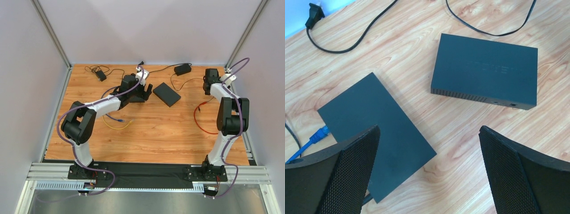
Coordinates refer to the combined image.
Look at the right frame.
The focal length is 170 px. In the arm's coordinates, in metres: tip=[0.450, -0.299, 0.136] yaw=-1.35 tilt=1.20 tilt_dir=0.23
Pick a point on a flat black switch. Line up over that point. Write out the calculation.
Flat black switch: pixel (389, 142)
Where the gripper would land: (431, 145)
Gap right in the picture ≈ -0.058 m
Gap up in the picture ≈ 0.004 m
Picture right, in the arm's axes = (cos(yaw), sin(yaw)) = (cos(-1.35), sin(-1.35)) = (0.219, -0.976)
Picture up, in the arm's axes = (-sin(yaw), cos(yaw)) = (0.976, 0.219)
Move = gap right * picture right + gap up * picture up = -0.058 * (0.219, -0.976) + 0.004 * (0.976, 0.219) = (-0.009, 0.057) m
New position = tip + move = (0.450, -0.299) + (-0.009, 0.057) = (0.441, -0.242) m
Length of the move = sqrt((-0.009)^2 + 0.057^2) = 0.058 m
Lined up already (within 0.02 m)? 0.058 >= 0.02, so no
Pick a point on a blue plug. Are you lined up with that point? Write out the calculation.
Blue plug: pixel (320, 133)
Where the gripper would land: (431, 145)
Gap right in the picture ≈ -0.162 m
Gap up in the picture ≈ 0.019 m
Picture right, in the arm's axes = (cos(yaw), sin(yaw)) = (cos(-1.35), sin(-1.35)) = (0.219, -0.976)
Picture up, in the arm's axes = (-sin(yaw), cos(yaw)) = (0.976, 0.219)
Move = gap right * picture right + gap up * picture up = -0.162 * (0.219, -0.976) + 0.019 * (0.976, 0.219) = (-0.017, 0.162) m
New position = tip + move = (0.450, -0.299) + (-0.017, 0.162) = (0.433, -0.137) m
Length of the move = sqrt((-0.017)^2 + 0.162^2) = 0.163 m
Lined up (within 0.02 m)? 0.163 >= 0.02, so no
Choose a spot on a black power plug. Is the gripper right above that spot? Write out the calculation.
Black power plug: pixel (314, 13)
Where the gripper would land: (431, 145)
Gap right in the picture ≈ -0.210 m
Gap up in the picture ≈ 0.231 m
Picture right, in the arm's axes = (cos(yaw), sin(yaw)) = (cos(-1.35), sin(-1.35)) = (0.219, -0.976)
Picture up, in the arm's axes = (-sin(yaw), cos(yaw)) = (0.976, 0.219)
Move = gap right * picture right + gap up * picture up = -0.210 * (0.219, -0.976) + 0.231 * (0.976, 0.219) = (0.179, 0.256) m
New position = tip + move = (0.450, -0.299) + (0.179, 0.256) = (0.629, -0.043) m
Length of the move = sqrt(0.179^2 + 0.256^2) = 0.312 m
Lined up (within 0.02 m)? 0.312 >= 0.02, so no
